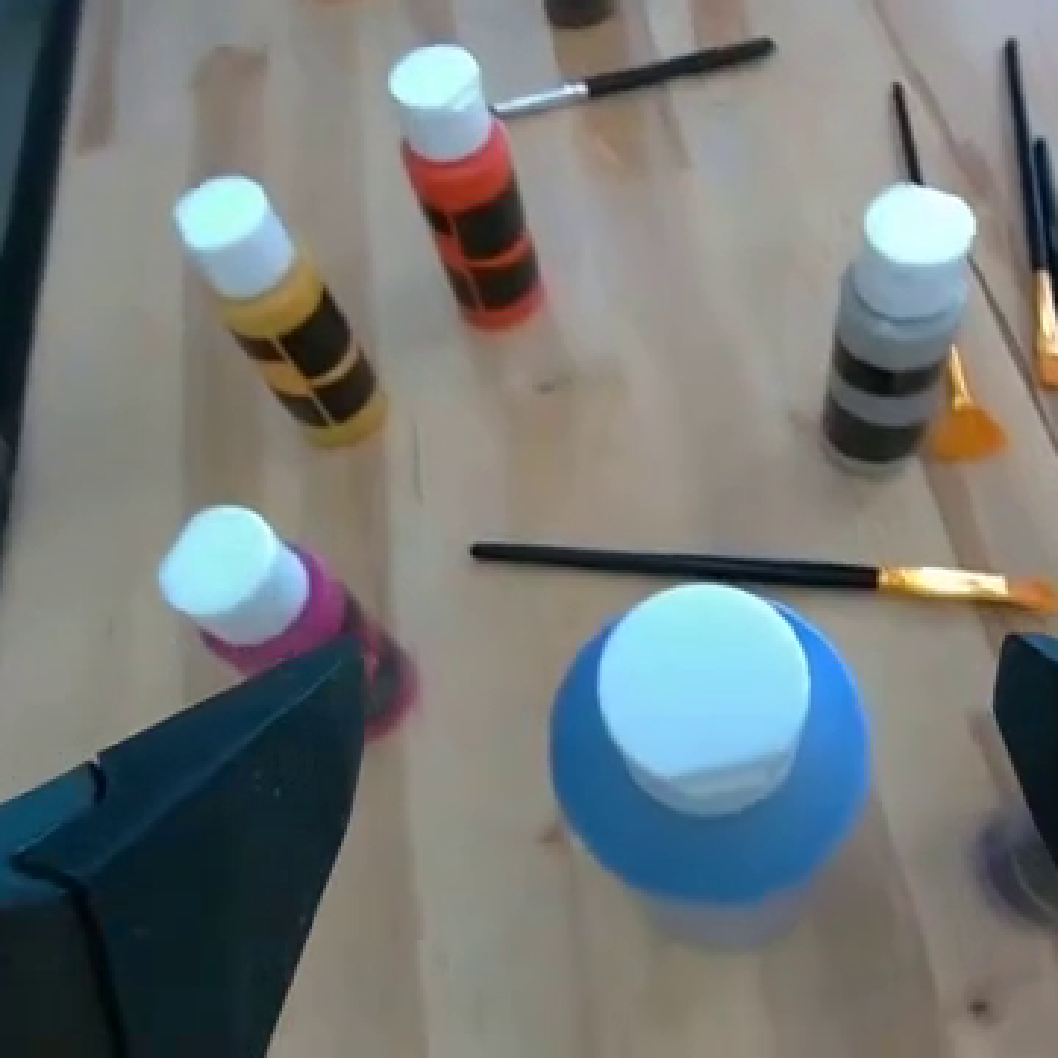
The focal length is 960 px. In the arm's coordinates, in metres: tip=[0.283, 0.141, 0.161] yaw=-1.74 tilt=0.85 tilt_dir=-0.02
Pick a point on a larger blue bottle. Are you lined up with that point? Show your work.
Larger blue bottle: at (706, 721)
Going straight down, the gripper lands at: (716, 709)
Offset right in the picture ≈ -0.002 m
Offset up in the picture ≈ -0.001 m
Picture right, in the arm's axes = (cos(yaw), sin(yaw)) = (cos(-1.74), sin(-1.74)) = (-0.168, -0.986)
Picture up, in the arm's axes = (-sin(yaw), cos(yaw)) = (0.986, -0.168)
Move = offset right × picture right + offset up × picture up = -0.002 × (-0.168, -0.986) + (-0.001) × (0.986, -0.168) = (-0.001, 0.002) m
Goal = tip + move = (0.283, 0.141) + (-0.001, 0.002) = (0.282, 0.143) m
Length of the move = √((-0.001)² + 0.002²) = 0.002 m
Lined up (within 0.02 m)? 0.002 < 0.02, so yes
